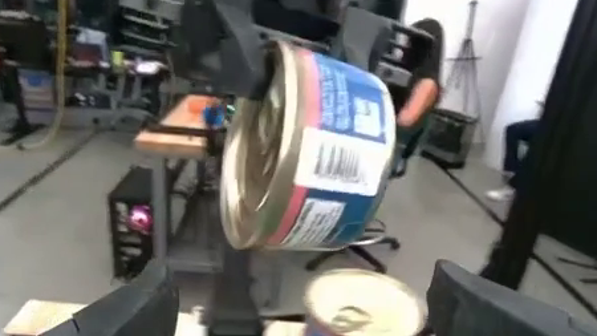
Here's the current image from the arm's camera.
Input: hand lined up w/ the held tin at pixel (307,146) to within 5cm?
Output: yes
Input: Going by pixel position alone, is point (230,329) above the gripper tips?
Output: no
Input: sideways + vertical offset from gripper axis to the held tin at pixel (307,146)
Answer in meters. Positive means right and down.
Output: [0.005, -0.024]
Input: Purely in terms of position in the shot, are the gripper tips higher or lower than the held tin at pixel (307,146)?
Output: lower
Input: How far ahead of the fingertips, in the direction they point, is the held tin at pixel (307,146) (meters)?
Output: 0.055
